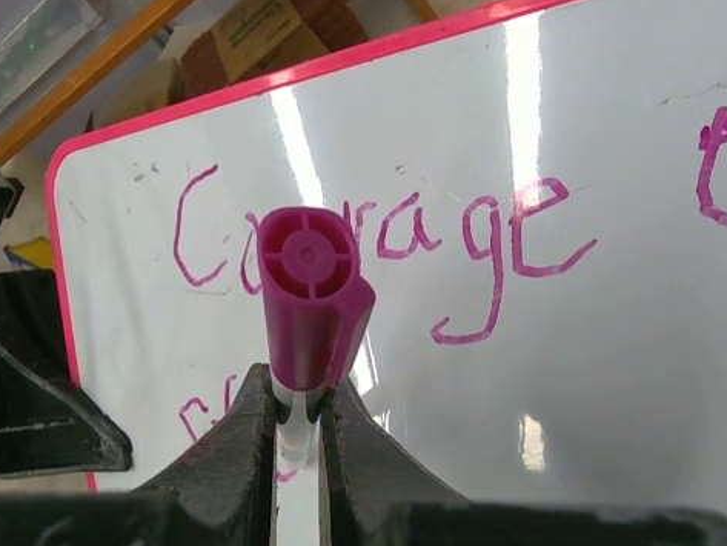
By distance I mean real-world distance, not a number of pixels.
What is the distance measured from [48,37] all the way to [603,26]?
44.7 cm

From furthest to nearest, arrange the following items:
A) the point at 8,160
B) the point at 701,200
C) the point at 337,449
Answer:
the point at 8,160 > the point at 701,200 > the point at 337,449

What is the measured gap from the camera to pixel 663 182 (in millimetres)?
153

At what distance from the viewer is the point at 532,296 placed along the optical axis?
0.17m

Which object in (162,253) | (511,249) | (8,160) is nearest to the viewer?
(511,249)

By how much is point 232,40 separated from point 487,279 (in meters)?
0.41

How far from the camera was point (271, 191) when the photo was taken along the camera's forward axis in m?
0.21

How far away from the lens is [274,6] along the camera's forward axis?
1.607 feet

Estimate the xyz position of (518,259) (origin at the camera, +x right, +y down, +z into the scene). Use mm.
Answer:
(43, -4, 172)

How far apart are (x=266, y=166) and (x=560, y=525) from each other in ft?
0.63

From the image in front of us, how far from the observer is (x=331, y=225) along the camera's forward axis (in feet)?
0.24

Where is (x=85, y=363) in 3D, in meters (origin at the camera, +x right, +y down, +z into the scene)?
(-0.133, 0.043, 0.278)

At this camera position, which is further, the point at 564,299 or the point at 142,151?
the point at 142,151

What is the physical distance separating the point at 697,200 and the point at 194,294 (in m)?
0.17

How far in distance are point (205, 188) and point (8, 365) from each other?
14.8 cm

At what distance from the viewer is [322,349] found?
0.279 feet

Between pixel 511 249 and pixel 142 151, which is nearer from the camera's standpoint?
pixel 511 249

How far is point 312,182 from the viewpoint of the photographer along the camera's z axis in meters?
0.20

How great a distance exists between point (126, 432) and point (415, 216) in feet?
0.57

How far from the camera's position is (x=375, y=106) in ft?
0.62

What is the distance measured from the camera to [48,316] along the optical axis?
30.2 centimetres

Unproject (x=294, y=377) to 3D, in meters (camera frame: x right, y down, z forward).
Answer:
(-0.011, 0.017, 0.096)

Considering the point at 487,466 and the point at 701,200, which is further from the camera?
the point at 487,466
